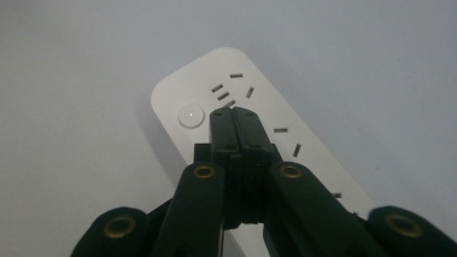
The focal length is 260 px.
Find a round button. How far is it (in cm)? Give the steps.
Pixel: (192, 115)
Opposite edges: (191, 104), (191, 127)
Apparent size = 127 − 104 = 23 px
Physical size ≈ 1.3 cm
Distance = focal length × physical size / apparent size = 260 × 1.3 / 23 = 14.7 cm
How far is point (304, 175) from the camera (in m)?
0.067
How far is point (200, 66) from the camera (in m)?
0.163
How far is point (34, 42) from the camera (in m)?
0.214
